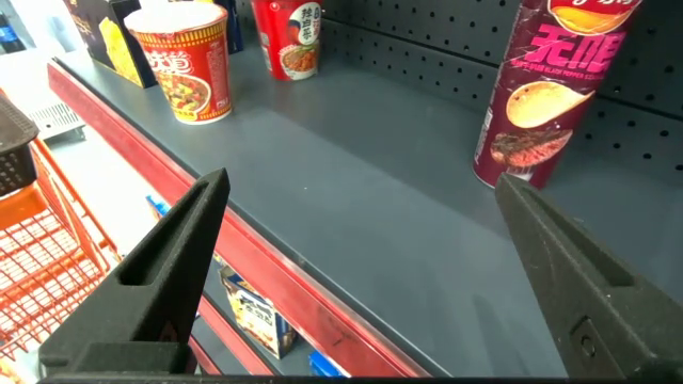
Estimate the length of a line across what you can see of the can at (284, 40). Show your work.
Physical size ≈ 7.2 cm
Edges: (260, 40), (318, 40)
Size in pixels = 318 - 260 = 58 px
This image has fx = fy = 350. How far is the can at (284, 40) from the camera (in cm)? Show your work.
Depth = focal length · physical size / size in pixels = 350 · 7.2 / 58 = 43.4 cm
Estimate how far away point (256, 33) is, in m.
0.583
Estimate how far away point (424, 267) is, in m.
0.249
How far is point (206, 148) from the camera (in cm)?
35.1
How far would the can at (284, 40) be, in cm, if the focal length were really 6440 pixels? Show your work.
Depth = focal length · physical size / size in pixels = 6440 · 7.2 / 58 = 799.4 cm
